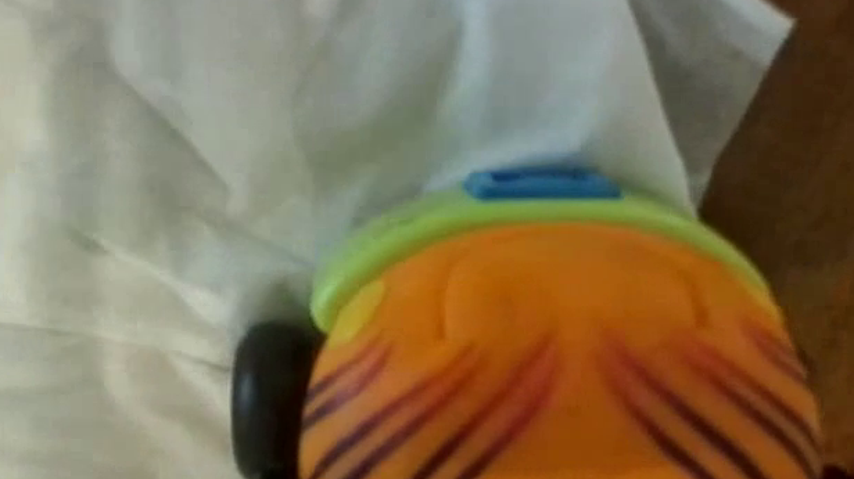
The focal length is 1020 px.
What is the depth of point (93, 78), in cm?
15.3
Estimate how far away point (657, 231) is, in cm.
14.2
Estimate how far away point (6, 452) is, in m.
0.175
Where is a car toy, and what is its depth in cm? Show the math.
Location: (560, 417)
Edges: (301, 442), (819, 455)
Apparent size = √((819 − 301)² + (455 − 442)²) = 518 px
Actual size ≈ 7.0 cm
Distance = focal length × actual size ÷ apparent size = 1020 × 7.0 ÷ 518 = 13.8 cm
